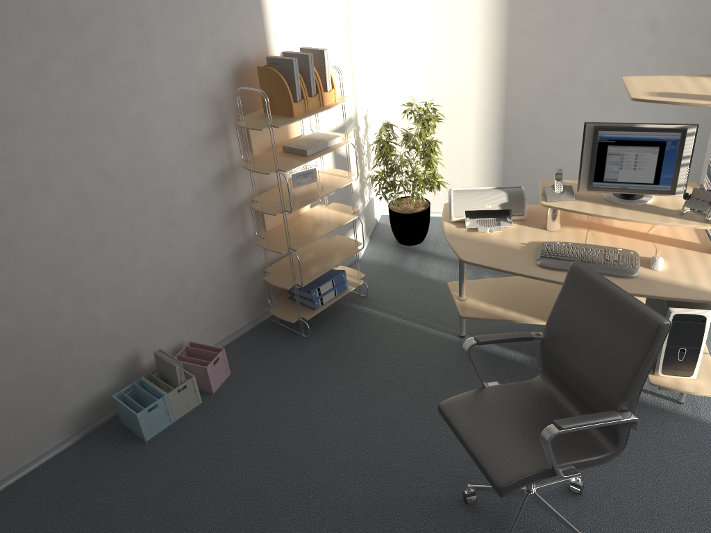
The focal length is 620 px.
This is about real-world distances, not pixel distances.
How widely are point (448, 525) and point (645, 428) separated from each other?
1144 mm

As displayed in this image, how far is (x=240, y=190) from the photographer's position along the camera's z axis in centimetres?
372

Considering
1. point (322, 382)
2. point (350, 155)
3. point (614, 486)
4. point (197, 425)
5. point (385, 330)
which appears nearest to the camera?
point (614, 486)

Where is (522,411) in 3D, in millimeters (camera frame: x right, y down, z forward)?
(676, 586, 2492)

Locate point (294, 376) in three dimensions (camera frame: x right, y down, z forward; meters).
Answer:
(-0.36, 0.65, 3.62)

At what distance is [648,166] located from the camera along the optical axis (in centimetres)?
311

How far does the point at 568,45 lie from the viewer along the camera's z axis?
441cm

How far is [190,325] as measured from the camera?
371cm

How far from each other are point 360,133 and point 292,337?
1704mm

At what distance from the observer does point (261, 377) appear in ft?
11.9

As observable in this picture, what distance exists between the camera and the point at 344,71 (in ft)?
13.7

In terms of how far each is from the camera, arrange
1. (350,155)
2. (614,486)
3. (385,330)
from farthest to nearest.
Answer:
(350,155), (385,330), (614,486)

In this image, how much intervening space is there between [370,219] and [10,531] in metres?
3.30

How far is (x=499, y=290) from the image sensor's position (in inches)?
146

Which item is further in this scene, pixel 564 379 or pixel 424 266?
pixel 424 266

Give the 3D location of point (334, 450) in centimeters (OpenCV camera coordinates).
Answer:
(-11, 92, 310)

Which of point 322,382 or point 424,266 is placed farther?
point 424,266

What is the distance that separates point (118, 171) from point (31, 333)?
89 centimetres

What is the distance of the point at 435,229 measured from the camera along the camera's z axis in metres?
5.10

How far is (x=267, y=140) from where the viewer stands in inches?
145

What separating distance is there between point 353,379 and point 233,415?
0.70 metres

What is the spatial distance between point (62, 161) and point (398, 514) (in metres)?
2.23

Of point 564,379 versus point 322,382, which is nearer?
point 564,379
